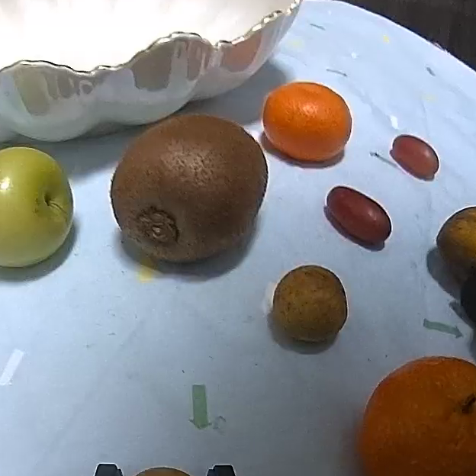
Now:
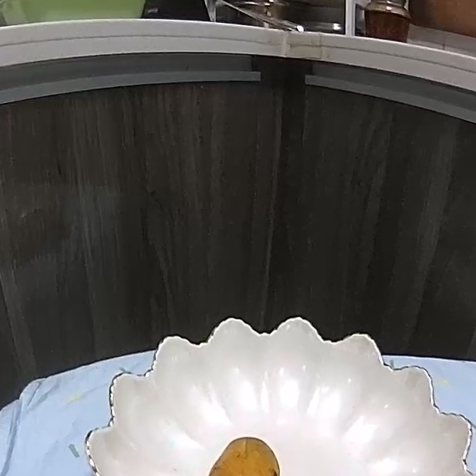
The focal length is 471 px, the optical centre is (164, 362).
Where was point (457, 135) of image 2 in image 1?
out of view
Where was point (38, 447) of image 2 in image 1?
out of view
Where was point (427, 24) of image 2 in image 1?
out of view
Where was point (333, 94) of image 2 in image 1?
out of view
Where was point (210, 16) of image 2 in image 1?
out of view
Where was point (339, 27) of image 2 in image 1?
out of view
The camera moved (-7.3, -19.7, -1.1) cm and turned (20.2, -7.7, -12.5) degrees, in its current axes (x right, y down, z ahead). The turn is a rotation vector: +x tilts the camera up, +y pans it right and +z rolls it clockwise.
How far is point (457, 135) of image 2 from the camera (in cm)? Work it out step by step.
Match in image 1: out of view, so can't triangulate
Estimated depth: about 41.0 cm
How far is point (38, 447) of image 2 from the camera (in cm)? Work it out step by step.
Match in image 1: out of view, so can't triangulate
Estimated depth: about 38.2 cm
